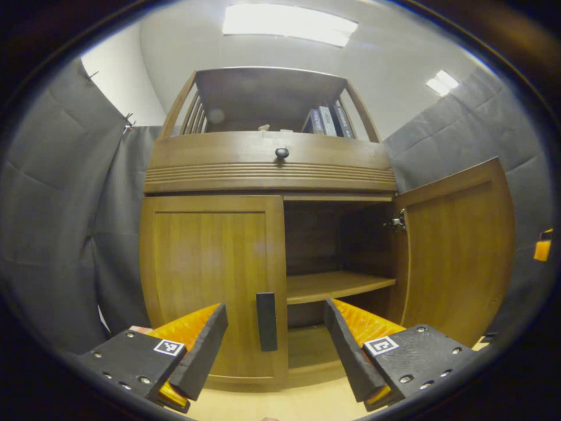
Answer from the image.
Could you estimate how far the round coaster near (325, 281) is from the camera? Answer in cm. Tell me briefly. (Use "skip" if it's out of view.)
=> skip
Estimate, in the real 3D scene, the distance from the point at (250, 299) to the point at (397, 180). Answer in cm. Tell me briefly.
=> The estimated distance from the point at (397, 180) to the point at (250, 299) is 44.8 cm.
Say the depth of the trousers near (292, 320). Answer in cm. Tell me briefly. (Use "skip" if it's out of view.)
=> skip
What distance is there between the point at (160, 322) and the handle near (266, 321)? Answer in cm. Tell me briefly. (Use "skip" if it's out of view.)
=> Straight-line distance, the point at (160, 322) to the handle near (266, 321): 22.1 cm.
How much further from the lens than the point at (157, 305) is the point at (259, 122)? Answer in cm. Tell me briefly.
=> The front-to-back separation from the point at (157, 305) back to the point at (259, 122) is 56.8 cm.
